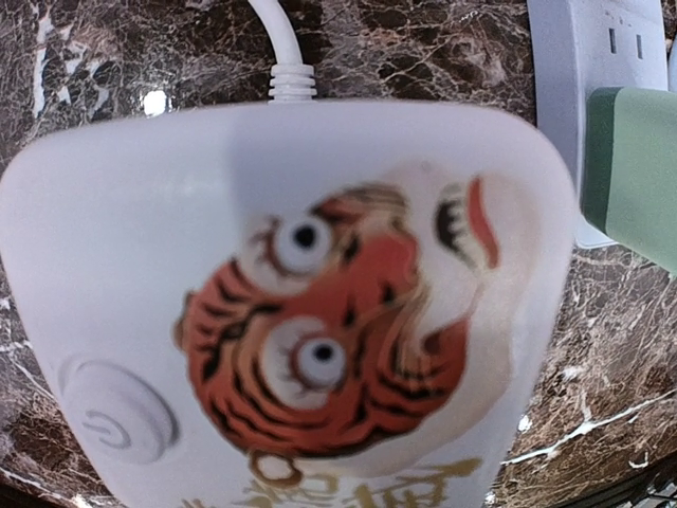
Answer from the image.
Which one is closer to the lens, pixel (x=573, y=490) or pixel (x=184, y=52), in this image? Pixel (x=184, y=52)
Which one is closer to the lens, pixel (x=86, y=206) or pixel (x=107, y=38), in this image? Pixel (x=86, y=206)
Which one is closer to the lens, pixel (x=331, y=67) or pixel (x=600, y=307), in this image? Pixel (x=331, y=67)
